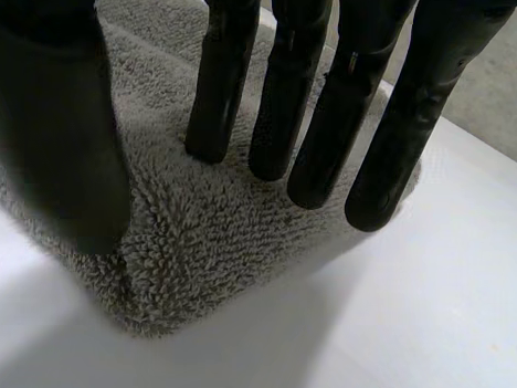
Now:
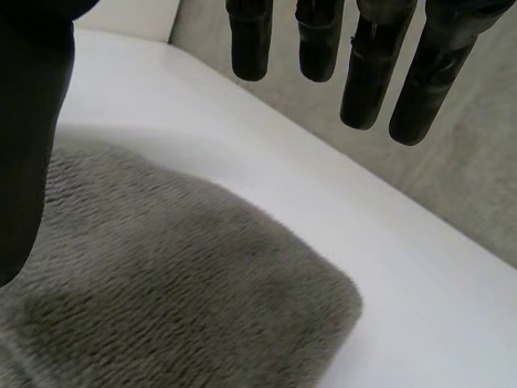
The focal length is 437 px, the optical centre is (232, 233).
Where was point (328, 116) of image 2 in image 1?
out of view
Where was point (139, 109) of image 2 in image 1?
out of view
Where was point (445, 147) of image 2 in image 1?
out of view
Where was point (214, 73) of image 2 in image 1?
out of view
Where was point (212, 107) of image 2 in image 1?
out of view
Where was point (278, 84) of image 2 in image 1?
out of view
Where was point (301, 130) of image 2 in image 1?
out of view
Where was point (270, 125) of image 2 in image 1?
out of view
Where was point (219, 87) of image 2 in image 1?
out of view
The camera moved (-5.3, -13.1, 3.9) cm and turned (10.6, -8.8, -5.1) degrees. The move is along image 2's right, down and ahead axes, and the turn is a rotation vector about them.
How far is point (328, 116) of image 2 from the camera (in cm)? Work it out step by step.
Same point in image 1: out of view, so can't triangulate
Estimated depth ≈ 71.2 cm
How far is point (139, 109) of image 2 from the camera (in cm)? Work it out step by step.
Same point in image 1: out of view, so can't triangulate
Estimated depth ≈ 50.8 cm
